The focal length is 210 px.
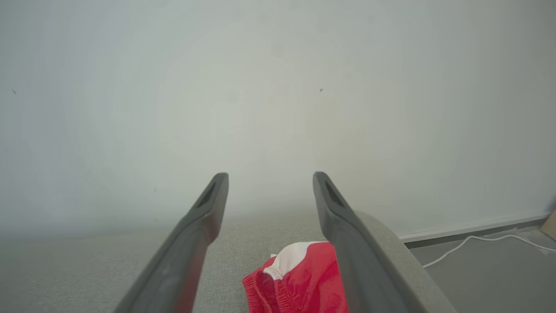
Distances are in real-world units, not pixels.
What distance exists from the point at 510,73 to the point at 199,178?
823 millimetres

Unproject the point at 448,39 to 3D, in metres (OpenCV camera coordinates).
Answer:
(0.366, -0.251, 0.438)

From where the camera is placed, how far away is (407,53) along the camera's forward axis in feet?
1.434

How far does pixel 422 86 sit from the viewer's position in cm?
48.4

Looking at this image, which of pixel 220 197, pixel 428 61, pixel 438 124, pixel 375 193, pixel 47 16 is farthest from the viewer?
pixel 375 193

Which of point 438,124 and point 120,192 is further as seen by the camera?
point 438,124

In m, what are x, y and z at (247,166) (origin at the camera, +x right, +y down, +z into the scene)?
(-0.071, 0.024, 0.505)

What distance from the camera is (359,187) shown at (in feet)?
1.984

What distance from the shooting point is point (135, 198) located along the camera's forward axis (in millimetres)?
490

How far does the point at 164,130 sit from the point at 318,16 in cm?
36.0

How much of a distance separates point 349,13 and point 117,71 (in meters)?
0.419

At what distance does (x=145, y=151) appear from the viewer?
0.437 metres

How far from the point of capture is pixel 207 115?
16.70 inches

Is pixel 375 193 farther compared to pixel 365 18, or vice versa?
pixel 375 193

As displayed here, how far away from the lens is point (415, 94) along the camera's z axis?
1.610 ft

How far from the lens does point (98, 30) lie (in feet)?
1.039

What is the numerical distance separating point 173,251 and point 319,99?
17.07 inches

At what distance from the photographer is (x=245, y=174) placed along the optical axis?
0.516 metres

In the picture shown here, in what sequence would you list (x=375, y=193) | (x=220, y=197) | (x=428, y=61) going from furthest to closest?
(x=375, y=193), (x=428, y=61), (x=220, y=197)

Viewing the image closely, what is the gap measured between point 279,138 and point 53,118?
432 mm

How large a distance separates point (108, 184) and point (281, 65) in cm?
44.9

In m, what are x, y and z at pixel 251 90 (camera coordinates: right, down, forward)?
(-0.051, -0.129, 0.415)

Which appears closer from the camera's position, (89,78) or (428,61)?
(89,78)
